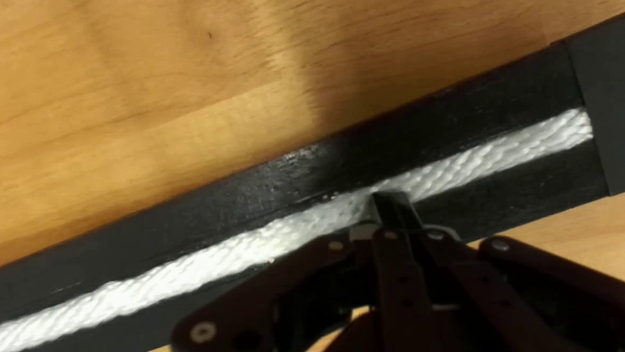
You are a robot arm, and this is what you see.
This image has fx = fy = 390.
For my depth test, please say which of the spot at <117, 22> and the spot at <291, 179> is the farther object.
The spot at <117, 22>
From the spot at <473, 124>, how far is the spot at <382, 314>?
10.5 centimetres
What's the camera depth reading for the spot at <473, 124>?
15.9 centimetres
Which one is more distant from the lens: the spot at <593, 52> or the spot at <124, 13>?
The spot at <124, 13>
